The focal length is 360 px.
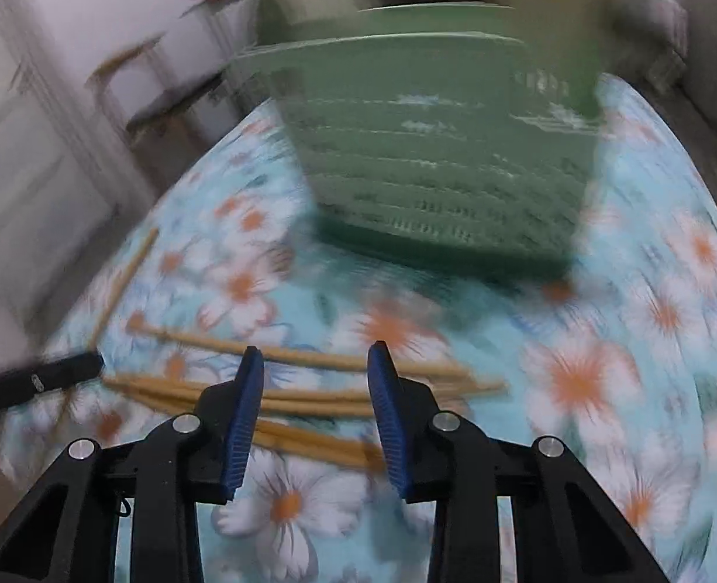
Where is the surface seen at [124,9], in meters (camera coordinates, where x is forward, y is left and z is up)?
(0.956, 0.985, 1.243)

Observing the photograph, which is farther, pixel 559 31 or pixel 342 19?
pixel 342 19

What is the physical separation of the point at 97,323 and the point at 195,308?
10.4cm

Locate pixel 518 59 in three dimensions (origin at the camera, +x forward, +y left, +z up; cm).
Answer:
(9.8, -5.9, 7.9)

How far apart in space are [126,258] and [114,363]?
5.20 inches

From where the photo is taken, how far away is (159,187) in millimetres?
1420

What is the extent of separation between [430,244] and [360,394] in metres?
0.092

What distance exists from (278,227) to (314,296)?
0.240ft

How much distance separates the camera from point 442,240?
0.197 m

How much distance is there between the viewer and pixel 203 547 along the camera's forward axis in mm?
131

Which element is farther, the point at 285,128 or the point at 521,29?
the point at 285,128

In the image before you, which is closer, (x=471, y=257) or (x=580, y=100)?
(x=580, y=100)

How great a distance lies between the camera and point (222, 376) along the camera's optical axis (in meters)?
0.191

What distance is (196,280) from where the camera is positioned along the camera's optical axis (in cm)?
24.1

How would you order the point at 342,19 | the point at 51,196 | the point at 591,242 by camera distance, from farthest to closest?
the point at 51,196, the point at 591,242, the point at 342,19

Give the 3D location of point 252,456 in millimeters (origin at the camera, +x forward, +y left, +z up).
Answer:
(159, 49, -82)

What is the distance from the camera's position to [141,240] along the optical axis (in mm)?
313

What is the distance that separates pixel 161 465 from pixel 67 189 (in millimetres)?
1834

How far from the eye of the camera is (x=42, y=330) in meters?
1.078

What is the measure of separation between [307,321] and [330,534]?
0.117m

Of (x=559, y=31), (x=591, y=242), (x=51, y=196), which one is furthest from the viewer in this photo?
(x=51, y=196)

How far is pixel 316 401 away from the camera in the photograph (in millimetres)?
173

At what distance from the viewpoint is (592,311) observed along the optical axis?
169mm
